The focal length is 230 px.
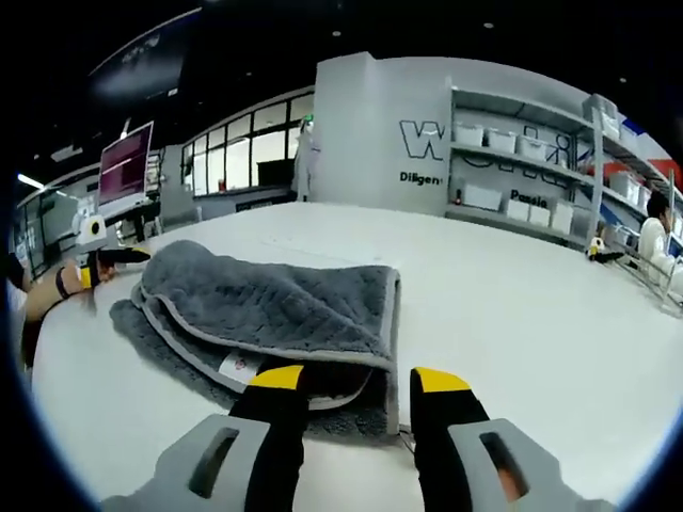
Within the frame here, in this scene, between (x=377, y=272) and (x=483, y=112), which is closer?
(x=377, y=272)

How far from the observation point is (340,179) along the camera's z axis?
8.652ft

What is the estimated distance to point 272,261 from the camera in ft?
1.168

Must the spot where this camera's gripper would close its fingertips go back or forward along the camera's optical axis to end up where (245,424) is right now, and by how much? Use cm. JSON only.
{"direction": "back", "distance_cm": 6.7}

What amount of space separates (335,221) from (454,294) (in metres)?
0.481

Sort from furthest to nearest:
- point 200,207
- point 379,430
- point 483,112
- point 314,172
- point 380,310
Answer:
point 314,172 > point 200,207 > point 483,112 > point 380,310 > point 379,430

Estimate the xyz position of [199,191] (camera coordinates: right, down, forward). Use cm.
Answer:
(-447.4, -214.2, 504.0)

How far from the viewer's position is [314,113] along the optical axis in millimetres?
2415

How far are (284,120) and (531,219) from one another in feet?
13.572

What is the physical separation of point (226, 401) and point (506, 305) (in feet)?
1.048

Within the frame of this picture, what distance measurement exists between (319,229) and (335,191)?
7.572 ft

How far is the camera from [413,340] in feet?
0.634

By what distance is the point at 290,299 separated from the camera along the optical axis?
170 mm

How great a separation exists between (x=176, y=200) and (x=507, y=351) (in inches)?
119.24

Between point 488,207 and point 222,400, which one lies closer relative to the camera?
point 222,400

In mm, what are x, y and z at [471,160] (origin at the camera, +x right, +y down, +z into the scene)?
(1281, -1166, 2043)

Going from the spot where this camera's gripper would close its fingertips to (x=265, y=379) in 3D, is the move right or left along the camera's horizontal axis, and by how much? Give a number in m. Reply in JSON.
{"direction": "left", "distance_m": 0.052}

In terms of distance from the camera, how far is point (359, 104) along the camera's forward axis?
2.186 metres

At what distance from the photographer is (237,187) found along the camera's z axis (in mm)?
4373

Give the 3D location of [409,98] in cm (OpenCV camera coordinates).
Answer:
(64.1, -198.5, 206.0)

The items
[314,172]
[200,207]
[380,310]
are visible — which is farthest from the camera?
[314,172]

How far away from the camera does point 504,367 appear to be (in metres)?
0.151

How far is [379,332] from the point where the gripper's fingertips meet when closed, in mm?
42

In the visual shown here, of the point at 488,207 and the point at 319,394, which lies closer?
the point at 319,394

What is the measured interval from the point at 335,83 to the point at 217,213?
216.9 cm

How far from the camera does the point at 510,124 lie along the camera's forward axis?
1663 mm

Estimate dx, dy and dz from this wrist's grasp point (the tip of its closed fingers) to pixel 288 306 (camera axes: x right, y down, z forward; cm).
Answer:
(-6.3, -2.4, 3.9)
